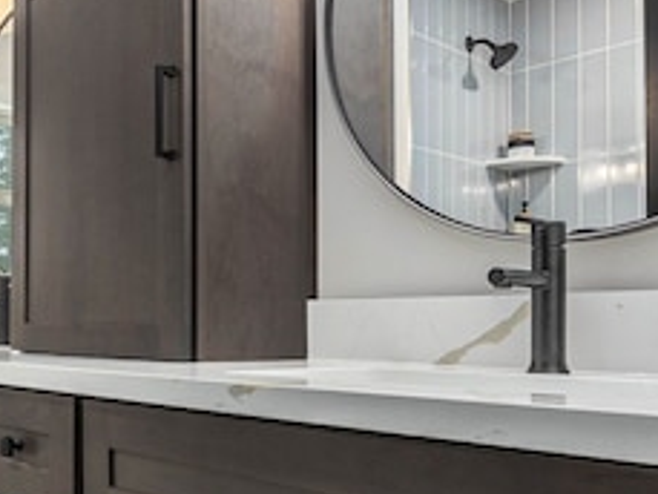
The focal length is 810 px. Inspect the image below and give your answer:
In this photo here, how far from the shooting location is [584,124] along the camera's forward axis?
1298mm

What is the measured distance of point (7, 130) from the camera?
233cm

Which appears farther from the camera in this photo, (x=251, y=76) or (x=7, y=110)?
(x=7, y=110)

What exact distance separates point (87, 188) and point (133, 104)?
19 cm

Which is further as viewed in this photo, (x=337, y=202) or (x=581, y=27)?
(x=337, y=202)

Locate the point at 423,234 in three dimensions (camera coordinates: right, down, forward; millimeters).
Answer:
(140, -16, 1438)

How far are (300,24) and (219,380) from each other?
89 centimetres

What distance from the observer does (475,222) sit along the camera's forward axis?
4.50ft

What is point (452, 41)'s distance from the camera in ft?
4.75

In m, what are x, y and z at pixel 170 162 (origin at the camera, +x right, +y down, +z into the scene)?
(-0.26, -0.14, 1.31)

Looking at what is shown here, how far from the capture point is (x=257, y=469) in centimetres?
81

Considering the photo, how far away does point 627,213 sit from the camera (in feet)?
4.07

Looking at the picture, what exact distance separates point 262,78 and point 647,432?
101 centimetres

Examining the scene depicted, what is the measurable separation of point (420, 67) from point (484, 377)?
587mm

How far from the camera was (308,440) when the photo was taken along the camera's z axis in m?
0.78

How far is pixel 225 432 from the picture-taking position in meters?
0.85

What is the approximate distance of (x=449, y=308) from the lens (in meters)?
1.34

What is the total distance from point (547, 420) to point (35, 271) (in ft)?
3.93

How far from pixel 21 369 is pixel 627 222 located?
2.81 ft

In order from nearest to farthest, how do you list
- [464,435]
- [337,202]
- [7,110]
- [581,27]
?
1. [464,435]
2. [581,27]
3. [337,202]
4. [7,110]

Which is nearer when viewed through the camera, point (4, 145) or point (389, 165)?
point (389, 165)

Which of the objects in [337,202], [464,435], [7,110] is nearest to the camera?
[464,435]

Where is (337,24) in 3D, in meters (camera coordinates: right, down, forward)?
(0.00, -0.40, 1.55)
